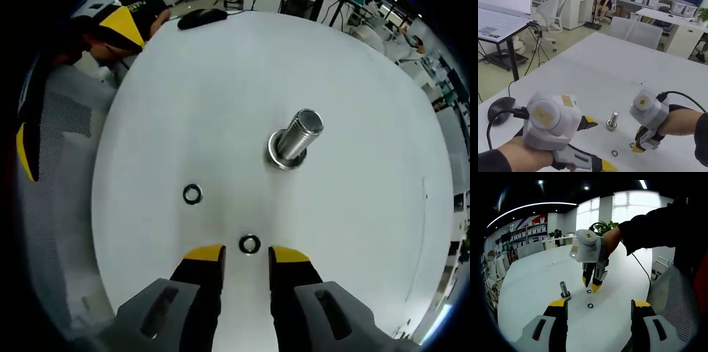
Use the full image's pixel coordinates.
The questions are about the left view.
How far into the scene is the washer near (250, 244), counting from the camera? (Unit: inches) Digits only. 5.2
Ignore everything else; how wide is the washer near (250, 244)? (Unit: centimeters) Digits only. 2.0
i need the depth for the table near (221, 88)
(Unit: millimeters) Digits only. 160
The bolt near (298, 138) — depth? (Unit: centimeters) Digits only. 9.2
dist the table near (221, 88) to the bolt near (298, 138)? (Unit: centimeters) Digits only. 12.1
